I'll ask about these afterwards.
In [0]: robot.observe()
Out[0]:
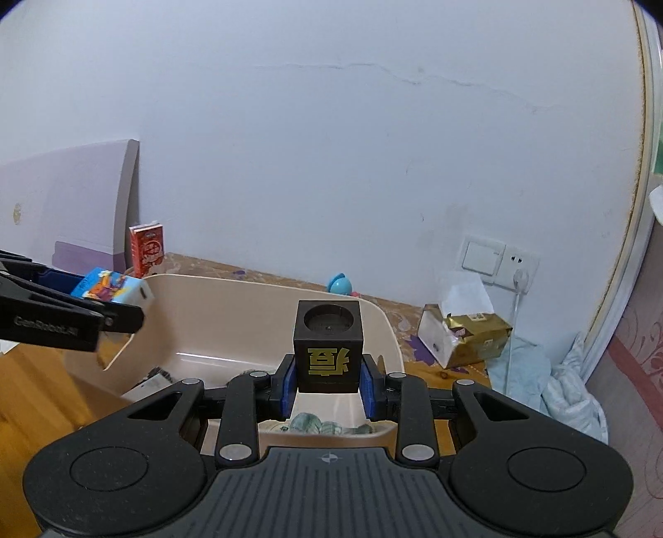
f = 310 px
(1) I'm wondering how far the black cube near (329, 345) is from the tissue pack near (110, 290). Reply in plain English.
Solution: Measured point to point, the tissue pack near (110, 290) and the black cube near (329, 345) are 165 millimeters apart.
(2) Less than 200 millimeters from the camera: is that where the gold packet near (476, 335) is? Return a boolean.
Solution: false
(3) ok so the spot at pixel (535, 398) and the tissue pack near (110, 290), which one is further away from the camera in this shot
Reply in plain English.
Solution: Ranking the spot at pixel (535, 398) and the tissue pack near (110, 290) by depth, the farther comes out as the spot at pixel (535, 398).
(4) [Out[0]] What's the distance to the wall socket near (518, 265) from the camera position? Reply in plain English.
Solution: From the lens, the wall socket near (518, 265) is about 546 millimeters away.
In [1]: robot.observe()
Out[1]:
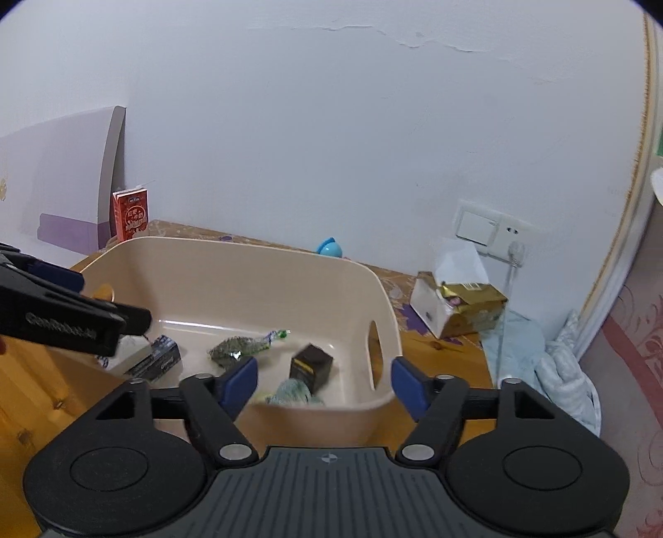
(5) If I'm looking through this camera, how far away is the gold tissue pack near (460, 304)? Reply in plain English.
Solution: The scene depth at the gold tissue pack near (460, 304) is 426 millimeters.
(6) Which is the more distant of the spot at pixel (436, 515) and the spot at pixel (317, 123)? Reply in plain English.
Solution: Ranking the spot at pixel (436, 515) and the spot at pixel (317, 123) by depth, the farther comes out as the spot at pixel (317, 123).
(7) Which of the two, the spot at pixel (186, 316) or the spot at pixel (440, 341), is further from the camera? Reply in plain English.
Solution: Measured from the camera, the farther of the spot at pixel (186, 316) and the spot at pixel (440, 341) is the spot at pixel (440, 341).
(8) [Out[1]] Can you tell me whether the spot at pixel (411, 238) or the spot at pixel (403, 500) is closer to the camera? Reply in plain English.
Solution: Comparing the spot at pixel (411, 238) with the spot at pixel (403, 500), the nearer to the camera is the spot at pixel (403, 500).
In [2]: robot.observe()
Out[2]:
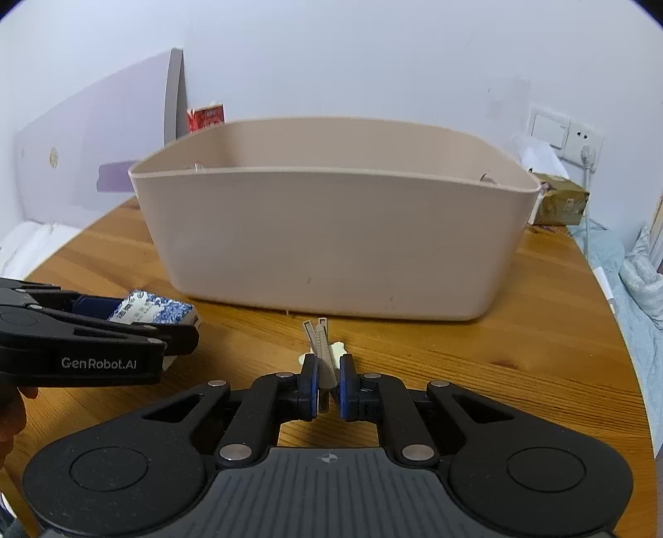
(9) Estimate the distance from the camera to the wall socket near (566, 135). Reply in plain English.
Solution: The camera is separated from the wall socket near (566, 135) by 410 millimeters.
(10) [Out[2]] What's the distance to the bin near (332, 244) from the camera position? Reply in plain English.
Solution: The camera is separated from the bin near (332, 244) by 182 millimeters.
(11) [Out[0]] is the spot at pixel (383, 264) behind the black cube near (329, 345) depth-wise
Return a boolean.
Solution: true
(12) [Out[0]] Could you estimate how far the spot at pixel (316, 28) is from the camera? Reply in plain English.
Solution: The spot at pixel (316, 28) lies at roughly 448 millimeters from the camera.
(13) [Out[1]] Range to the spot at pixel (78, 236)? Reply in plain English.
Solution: The photo places the spot at pixel (78, 236) at a depth of 626 millimeters.
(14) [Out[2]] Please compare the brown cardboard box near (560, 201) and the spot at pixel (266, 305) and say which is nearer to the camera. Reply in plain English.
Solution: Checking the brown cardboard box near (560, 201) against the spot at pixel (266, 305), the one with less depth is the spot at pixel (266, 305).
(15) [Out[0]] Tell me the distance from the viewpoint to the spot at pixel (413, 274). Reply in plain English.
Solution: The photo places the spot at pixel (413, 274) at a depth of 614 millimeters.
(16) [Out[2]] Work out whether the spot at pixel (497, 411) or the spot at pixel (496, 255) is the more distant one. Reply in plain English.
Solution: Between the spot at pixel (497, 411) and the spot at pixel (496, 255), the greater distance from the camera belongs to the spot at pixel (496, 255).
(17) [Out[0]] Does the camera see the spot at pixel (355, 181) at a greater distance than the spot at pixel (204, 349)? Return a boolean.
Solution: true
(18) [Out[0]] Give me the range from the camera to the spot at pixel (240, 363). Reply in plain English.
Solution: Along the camera's viewing axis, the spot at pixel (240, 363) is 400 millimeters out.
